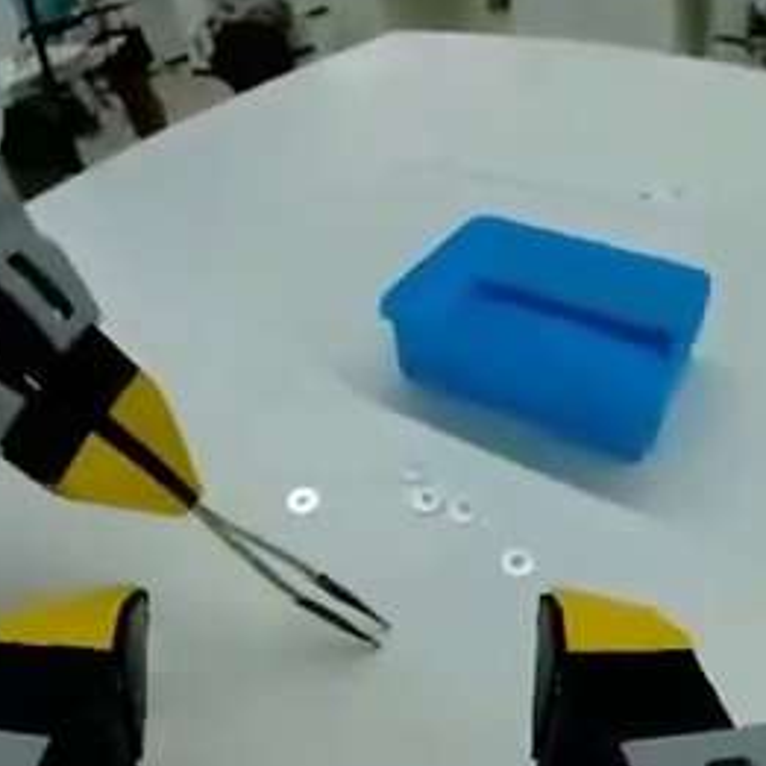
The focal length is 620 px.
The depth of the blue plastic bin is 36 centimeters.
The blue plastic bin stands 5 centimeters high.
